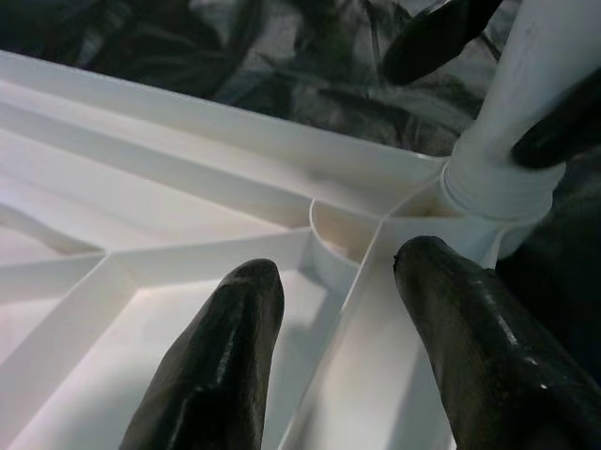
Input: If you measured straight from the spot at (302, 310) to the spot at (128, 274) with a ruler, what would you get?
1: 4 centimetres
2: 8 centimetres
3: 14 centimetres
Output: 2
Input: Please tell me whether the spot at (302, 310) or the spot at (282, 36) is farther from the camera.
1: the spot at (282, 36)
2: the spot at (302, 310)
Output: 1
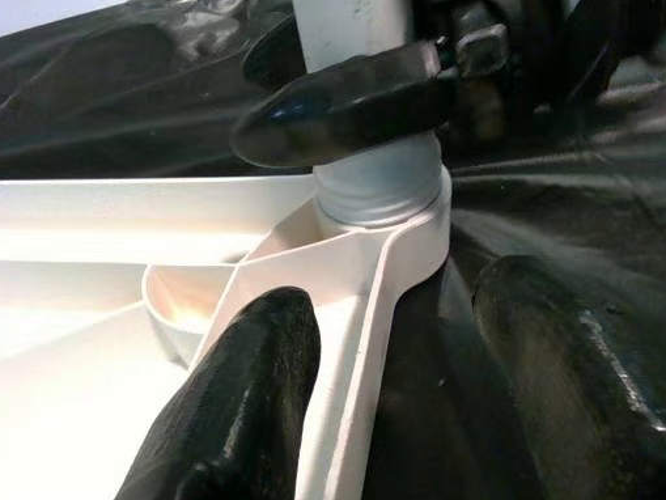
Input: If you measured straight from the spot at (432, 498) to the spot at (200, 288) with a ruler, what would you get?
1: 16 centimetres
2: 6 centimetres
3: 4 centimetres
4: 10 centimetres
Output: 4
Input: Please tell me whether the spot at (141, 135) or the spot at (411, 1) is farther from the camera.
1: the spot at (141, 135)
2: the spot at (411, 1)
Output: 1
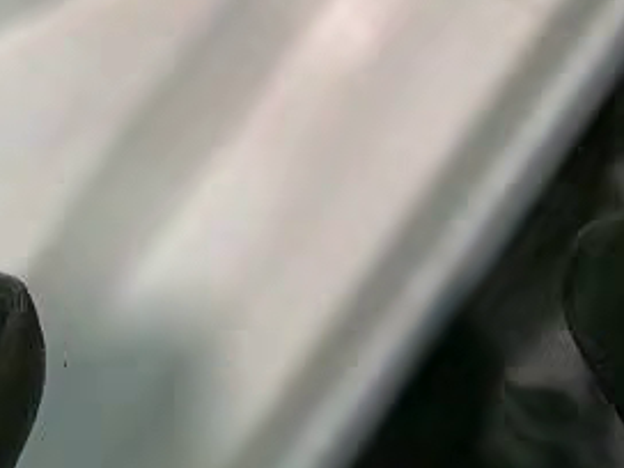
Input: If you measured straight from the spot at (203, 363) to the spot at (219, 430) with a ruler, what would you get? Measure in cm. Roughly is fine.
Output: 1 centimetre
